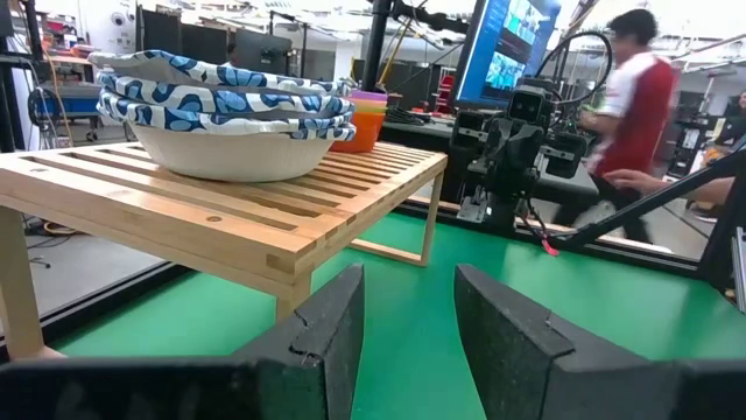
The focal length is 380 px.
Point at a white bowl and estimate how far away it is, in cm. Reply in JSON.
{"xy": [254, 158], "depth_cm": 23.1}
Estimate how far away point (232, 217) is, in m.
0.205
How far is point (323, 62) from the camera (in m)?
4.819
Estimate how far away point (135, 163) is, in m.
0.275
